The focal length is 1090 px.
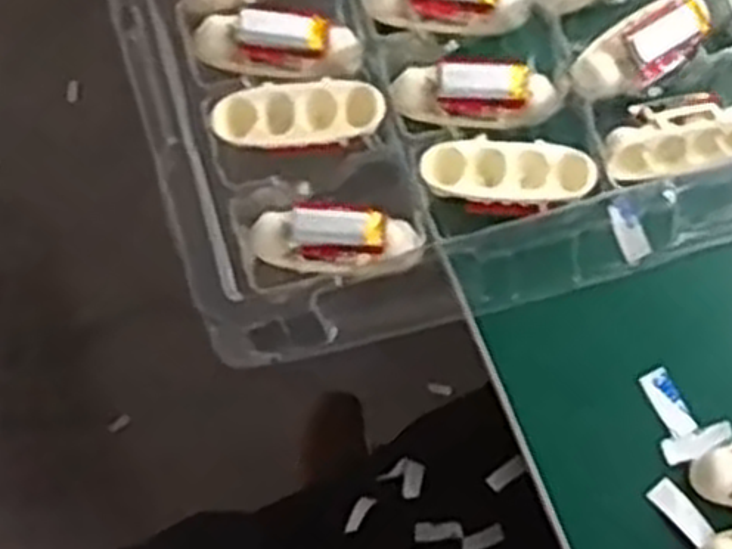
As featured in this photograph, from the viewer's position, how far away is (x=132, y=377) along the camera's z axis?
3.917 feet

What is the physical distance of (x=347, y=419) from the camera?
2.804ft

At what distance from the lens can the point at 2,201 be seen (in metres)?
1.259

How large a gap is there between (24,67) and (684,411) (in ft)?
3.552

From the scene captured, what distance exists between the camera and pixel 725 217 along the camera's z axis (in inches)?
16.71

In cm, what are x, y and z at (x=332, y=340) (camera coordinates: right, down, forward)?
(-1.2, 2.6, 42.6)

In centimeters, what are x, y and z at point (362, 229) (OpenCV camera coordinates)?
(-0.1, -1.7, 41.7)

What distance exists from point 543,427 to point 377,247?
95 mm

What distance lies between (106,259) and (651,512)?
879 millimetres

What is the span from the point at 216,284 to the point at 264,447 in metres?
0.800

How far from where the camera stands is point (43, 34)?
1.324 meters

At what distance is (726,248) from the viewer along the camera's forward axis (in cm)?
42.1

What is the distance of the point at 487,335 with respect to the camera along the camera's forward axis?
0.428m

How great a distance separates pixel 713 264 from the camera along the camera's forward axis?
42.0 cm

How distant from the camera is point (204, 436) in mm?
1192

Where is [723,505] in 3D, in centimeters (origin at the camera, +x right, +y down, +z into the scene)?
(13.5, 8.7, 39.6)
